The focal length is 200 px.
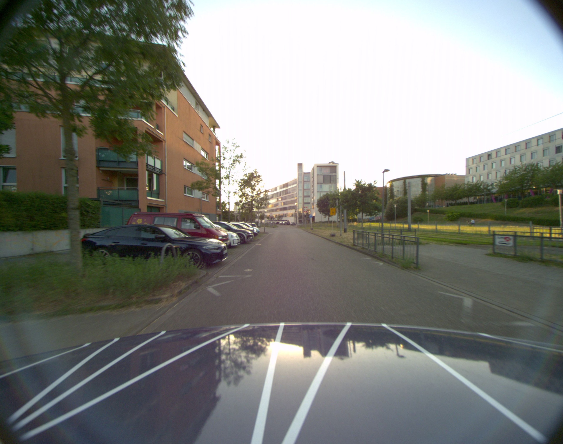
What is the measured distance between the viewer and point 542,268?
5.98 metres

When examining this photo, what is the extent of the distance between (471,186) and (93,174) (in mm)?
94088

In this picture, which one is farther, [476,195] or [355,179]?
[476,195]

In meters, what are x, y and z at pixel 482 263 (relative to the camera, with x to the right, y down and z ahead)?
(7.08, 1.40, 6.98)

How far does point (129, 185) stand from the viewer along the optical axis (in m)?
16.6

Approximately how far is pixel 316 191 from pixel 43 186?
238 ft

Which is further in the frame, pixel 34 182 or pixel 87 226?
pixel 34 182

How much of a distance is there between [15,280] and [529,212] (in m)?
72.7

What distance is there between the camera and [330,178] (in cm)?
7961

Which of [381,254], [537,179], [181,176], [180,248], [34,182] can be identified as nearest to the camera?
[180,248]

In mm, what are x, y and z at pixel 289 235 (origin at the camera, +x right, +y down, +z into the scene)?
(891, 1379, 23979)

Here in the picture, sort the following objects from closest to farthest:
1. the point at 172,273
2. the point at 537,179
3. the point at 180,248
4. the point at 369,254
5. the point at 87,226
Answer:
the point at 172,273, the point at 180,248, the point at 369,254, the point at 87,226, the point at 537,179

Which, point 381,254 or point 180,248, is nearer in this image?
point 180,248

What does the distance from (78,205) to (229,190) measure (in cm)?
937

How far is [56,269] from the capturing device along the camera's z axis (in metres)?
4.75

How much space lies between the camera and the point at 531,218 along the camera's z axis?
3930 cm

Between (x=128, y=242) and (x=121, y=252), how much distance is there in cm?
36

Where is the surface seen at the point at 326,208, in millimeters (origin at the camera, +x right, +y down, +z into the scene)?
(14602, -5114, 65795)

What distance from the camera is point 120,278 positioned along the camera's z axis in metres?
4.14

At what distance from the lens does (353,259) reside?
8873 millimetres

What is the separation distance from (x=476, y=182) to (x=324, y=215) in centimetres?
5123

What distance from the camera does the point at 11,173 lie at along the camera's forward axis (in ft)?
42.8

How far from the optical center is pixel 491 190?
68.3 metres
